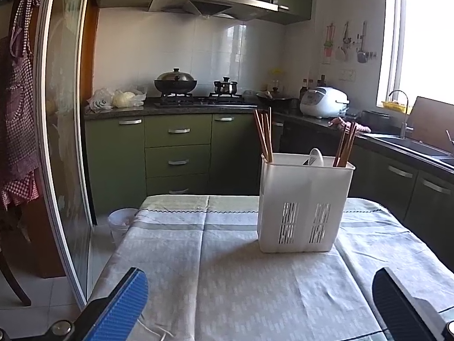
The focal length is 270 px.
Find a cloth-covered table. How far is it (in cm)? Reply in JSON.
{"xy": [252, 326], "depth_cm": 31.0}
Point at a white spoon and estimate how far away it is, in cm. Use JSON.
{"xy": [315, 157], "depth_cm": 45.7}
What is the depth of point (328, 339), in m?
0.294
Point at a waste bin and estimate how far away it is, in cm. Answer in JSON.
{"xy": [121, 222], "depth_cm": 155.8}
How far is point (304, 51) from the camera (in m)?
2.177
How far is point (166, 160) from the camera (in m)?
1.793
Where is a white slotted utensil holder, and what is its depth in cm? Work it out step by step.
Location: (304, 206)
Endpoints: (259, 201), (343, 208)
Span in pixels = √((343 - 259)² + (208 - 201)²) = 84 px
True span ≈ 13.9 cm
Depth = focal length × true span / span in pixels = 270 × 13.9 / 84 = 44.7 cm
